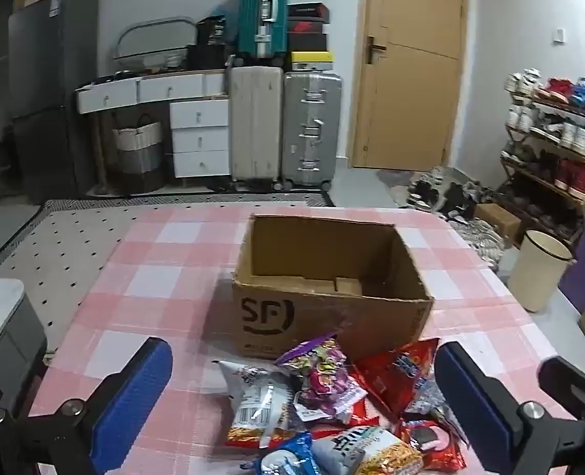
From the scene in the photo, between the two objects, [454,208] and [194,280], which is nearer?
[194,280]

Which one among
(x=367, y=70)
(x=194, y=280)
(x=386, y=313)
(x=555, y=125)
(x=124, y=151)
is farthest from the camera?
(x=367, y=70)

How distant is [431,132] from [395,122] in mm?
499

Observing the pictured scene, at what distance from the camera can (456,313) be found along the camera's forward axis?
50.3 centimetres

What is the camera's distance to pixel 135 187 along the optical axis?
7.544 feet

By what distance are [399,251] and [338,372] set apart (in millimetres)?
241

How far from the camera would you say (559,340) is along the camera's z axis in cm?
119.9

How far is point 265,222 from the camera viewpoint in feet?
1.678

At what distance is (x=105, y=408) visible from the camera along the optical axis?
2.55 inches

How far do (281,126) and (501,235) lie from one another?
6.121 feet

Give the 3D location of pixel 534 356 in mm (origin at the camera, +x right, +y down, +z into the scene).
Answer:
(412, 198, 394)

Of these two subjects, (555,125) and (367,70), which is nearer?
(555,125)

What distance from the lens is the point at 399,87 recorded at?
3.005 metres

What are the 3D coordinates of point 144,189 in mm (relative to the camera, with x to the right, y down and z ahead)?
(-1181, -388, 2307)

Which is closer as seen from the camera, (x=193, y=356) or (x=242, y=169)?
(x=193, y=356)

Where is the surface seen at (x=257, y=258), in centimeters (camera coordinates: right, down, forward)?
(-6.0, 3.6, 54.1)

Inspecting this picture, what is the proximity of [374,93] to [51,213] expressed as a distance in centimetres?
332.0

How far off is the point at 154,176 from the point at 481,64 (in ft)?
11.936

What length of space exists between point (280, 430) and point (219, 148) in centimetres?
230.8

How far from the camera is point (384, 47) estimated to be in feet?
9.024

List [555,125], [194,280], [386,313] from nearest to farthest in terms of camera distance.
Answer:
[386,313] → [194,280] → [555,125]

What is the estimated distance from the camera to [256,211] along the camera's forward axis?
0.821 metres

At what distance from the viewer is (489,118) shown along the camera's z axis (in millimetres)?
2801
